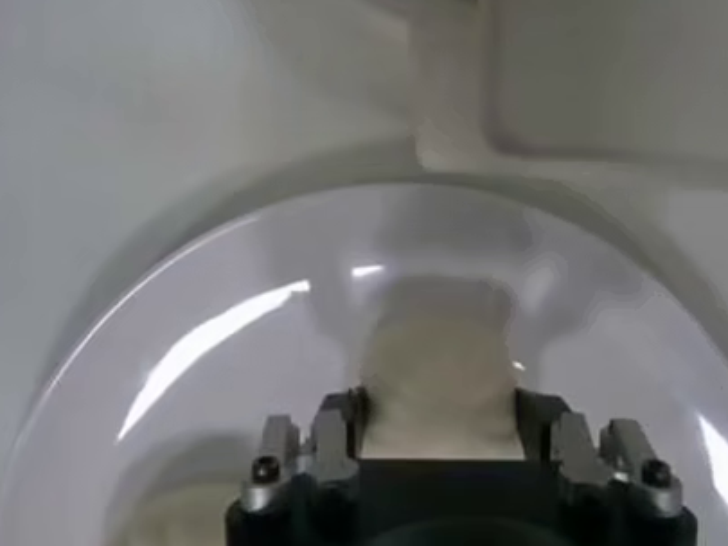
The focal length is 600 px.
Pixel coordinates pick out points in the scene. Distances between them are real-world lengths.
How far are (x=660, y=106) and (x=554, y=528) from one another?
0.636 feet

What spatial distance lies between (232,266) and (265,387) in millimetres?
51

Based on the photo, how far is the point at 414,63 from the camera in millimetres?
253

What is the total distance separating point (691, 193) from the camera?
0.819ft

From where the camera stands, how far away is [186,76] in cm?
25.7

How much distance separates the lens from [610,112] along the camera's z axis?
0.25m

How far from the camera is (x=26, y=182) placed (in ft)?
0.85

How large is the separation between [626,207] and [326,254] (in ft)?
0.43

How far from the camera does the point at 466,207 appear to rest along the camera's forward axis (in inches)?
9.19

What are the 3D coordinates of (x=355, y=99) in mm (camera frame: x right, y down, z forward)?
(-3, -74, 254)

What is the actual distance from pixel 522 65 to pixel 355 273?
0.12 m

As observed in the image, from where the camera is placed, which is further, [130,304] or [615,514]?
[130,304]

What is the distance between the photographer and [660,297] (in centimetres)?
23.3

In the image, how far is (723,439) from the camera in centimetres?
23.7

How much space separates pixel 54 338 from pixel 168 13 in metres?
0.14

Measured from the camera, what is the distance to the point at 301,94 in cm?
25.5

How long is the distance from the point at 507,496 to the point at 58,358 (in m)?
0.20

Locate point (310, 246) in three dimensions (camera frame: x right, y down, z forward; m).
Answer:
(-0.020, -0.010, 0.235)

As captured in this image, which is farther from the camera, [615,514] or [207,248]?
[207,248]

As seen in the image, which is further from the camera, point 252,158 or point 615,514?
point 252,158

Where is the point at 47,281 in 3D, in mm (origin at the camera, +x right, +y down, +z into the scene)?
(-131, 3, 258)
